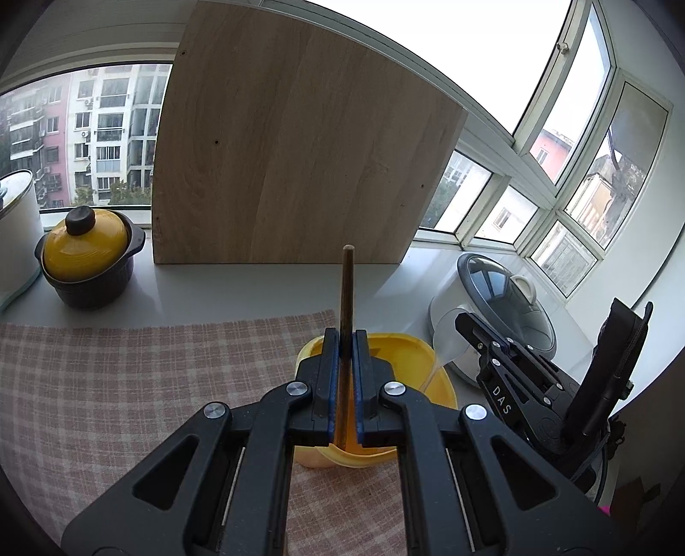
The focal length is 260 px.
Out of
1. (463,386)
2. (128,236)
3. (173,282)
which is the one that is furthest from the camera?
(463,386)

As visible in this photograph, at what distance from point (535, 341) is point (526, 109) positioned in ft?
2.670

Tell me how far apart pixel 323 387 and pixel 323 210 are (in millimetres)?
411

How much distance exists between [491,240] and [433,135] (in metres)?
0.908

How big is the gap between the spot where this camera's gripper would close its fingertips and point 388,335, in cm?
13.7

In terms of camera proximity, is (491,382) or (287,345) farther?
(287,345)

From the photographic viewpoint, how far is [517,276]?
424 mm

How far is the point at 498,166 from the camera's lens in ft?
2.269

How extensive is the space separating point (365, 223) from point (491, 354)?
1.332 ft

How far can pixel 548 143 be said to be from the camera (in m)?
0.802

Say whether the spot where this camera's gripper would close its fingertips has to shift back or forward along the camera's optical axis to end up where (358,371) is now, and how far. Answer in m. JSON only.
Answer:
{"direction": "back", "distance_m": 0.040}

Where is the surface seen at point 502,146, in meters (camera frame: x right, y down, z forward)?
(0.473, -0.368, 0.615)

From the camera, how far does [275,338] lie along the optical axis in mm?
362

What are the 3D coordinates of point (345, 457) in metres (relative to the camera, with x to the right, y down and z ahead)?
(0.002, 0.130, 0.148)

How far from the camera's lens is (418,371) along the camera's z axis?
265 mm

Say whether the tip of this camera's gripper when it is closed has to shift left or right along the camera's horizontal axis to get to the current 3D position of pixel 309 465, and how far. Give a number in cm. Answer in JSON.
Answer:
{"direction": "left", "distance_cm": 3.7}

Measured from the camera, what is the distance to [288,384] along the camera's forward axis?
8.0 centimetres

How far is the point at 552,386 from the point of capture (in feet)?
0.449

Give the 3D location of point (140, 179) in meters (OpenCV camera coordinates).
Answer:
(-0.393, -0.176, 0.377)

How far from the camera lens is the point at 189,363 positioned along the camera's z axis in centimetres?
27.7

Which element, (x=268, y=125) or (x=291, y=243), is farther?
(x=291, y=243)

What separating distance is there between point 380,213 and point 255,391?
0.406 m

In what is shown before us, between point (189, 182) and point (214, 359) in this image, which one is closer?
point (214, 359)

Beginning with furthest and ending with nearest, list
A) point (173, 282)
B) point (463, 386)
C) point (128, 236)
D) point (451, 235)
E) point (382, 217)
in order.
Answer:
point (451, 235)
point (382, 217)
point (463, 386)
point (173, 282)
point (128, 236)

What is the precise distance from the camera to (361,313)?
478 mm

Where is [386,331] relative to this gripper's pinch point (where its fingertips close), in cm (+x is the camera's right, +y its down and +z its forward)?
(7.8, 7.8, 33.7)

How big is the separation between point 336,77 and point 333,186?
19.0 centimetres
